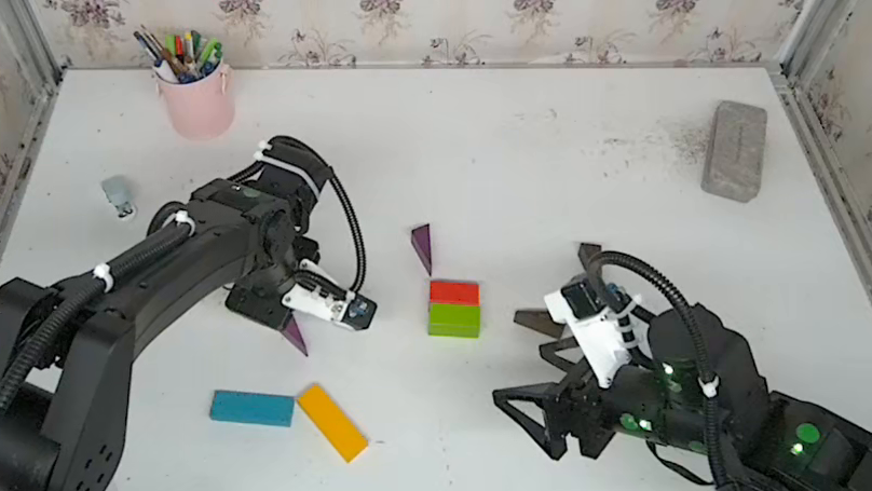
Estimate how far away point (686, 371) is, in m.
0.578
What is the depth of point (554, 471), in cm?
84.1
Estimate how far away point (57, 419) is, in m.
0.462
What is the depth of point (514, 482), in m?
0.836
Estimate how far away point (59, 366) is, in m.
0.509
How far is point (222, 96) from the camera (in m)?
1.088
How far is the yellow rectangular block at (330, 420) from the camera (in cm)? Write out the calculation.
Opposite edges: (302, 387), (359, 453)
Actual size ≈ 9.7 cm
Apparent size = √((359 − 302)² + (453 − 387)²) = 87 px
Focal length ≈ 790 px
Depth = focal length × actual size / apparent size = 790 × 9.7 / 87 = 88.1 cm
